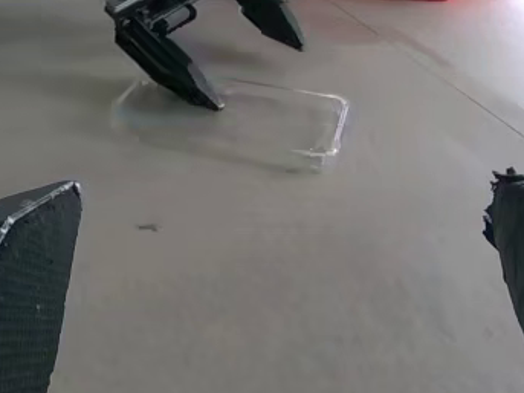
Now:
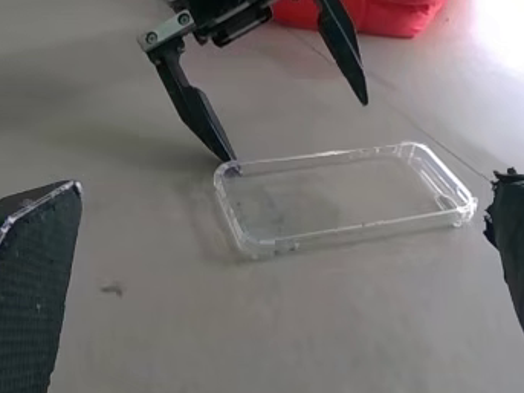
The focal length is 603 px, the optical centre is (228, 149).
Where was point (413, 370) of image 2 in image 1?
[431, 302]
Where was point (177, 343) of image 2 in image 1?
[206, 274]
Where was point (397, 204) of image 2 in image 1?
[424, 154]
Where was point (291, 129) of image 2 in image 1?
[321, 86]
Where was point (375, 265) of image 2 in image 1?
[398, 208]
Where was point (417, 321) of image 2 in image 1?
[438, 259]
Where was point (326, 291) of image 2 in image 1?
[349, 231]
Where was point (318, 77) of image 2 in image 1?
[350, 39]
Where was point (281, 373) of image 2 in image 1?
[303, 302]
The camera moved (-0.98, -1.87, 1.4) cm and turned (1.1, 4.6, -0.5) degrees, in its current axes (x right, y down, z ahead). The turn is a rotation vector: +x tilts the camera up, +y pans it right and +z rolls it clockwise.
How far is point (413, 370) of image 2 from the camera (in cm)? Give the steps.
Same point in image 1: (431, 302)
Lens distortion: small
Without the rotation = (431, 302) rotated by (-1.1, -4.6, 0.5) degrees = (378, 312)
Shift in y = 312 - 370 = -58 px
Pixels from centre = 312 - 149 = 163 px
Depth = (focal length * move down - pixels from centre * move ahead) / shift = (603 * (-1.87) - 163 * 1.4) / (-58) = (-1127.61 - 228.2) / (-58) = -1355.81 / (-58) = 23.4 cm
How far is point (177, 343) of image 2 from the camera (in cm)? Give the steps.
Same point in image 1: (206, 274)
Lens distortion: small
Without the rotation = (206, 274) rotated by (-1.1, -4.6, 0.5) degrees = (156, 287)
Shift in y = 287 - 343 = -56 px
Pixels from centre = 287 - 149 = 138 px
Depth = (focal length * move down - pixels from centre * move ahead) / shift = (603 * (-1.87) - 138 * 1.4) / (-56) = (-1127.61 - 193.2) / (-56) = -1320.81 / (-56) = 23.6 cm
